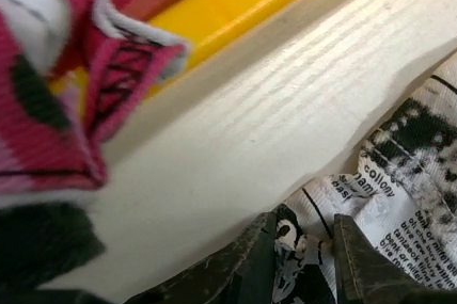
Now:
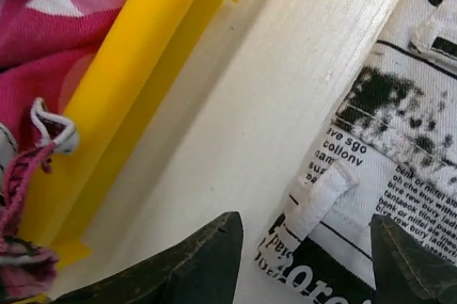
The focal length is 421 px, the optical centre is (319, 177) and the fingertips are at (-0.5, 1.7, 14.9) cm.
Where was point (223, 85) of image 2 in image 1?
[247, 79]
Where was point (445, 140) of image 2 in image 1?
out of view
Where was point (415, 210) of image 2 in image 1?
[417, 260]
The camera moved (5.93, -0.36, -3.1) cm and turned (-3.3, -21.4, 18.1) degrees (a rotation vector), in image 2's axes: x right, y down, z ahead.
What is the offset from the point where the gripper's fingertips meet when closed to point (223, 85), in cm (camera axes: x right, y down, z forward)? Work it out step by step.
Match in image 1: (247, 79)
Lens distortion: small
With the camera's turn undone = (247, 79) rotated by (3.3, 21.4, -18.1) degrees = (372, 57)
Disparity in x = 372 - 223 = 149 px
Pixels from centre = 372 - 319 = 53 px
Depth = (focal length * move right - pixels from centre * move ahead) / disparity = (421 * 5.93 - 53 * (-3.1)) / 149 = (2496.53 - (-164.3)) / 149 = 2660.83 / 149 = 17.9 cm
Right of the camera = (x - centre x) * depth / focal length = (223 - 319) * 17.9 / 421 = -4.1 cm
Down from the camera = (y - centre y) * depth / focal length = (85 - 177) * 17.9 / 421 = -3.9 cm
Offset = (right, down, depth) - fingertips = (-4.1, -3.9, 17.9) - (-0.5, 1.7, 14.9) = (-3.6, -5.6, 3.0) cm
Between the fingers? no
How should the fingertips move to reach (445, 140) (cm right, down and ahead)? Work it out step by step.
Match in image 1: out of view, so can't triangulate
Depth by eye: about 15.7 cm
Right of the camera = (x - centre x) * depth / focal length = (445 - 319) * 15.7 / 421 = 4.7 cm
Down from the camera = (y - centre y) * depth / focal length = (140 - 177) * 15.7 / 421 = -1.4 cm
Offset = (right, down, depth) - fingertips = (4.7, -1.4, 15.7) - (-0.5, 1.7, 14.9) = (5.2, -3.1, 0.8) cm
Between the fingers? no
